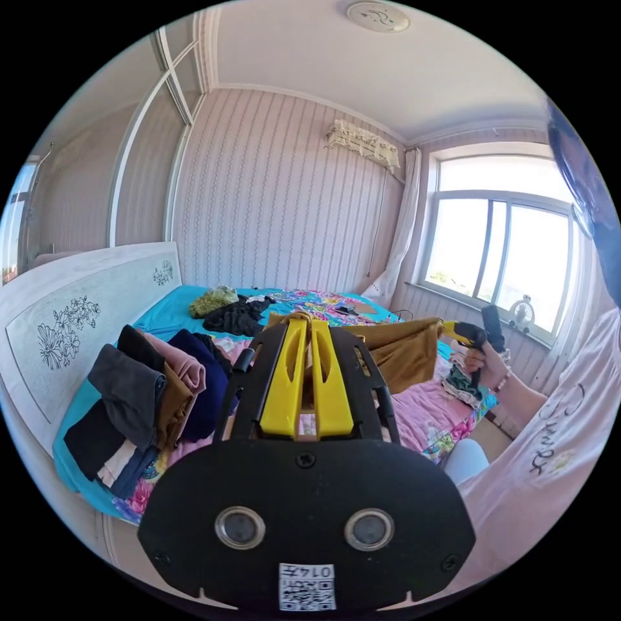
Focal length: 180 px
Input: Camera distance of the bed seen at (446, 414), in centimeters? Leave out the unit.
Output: 66.6
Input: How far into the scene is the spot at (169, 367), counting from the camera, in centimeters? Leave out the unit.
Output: 37.5
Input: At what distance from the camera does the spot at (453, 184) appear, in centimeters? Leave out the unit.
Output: 178.3
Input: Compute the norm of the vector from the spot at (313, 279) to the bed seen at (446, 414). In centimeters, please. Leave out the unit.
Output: 215.8
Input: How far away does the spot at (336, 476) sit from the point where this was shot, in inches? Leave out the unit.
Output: 1.6
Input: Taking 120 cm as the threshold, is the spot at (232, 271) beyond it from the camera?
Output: yes
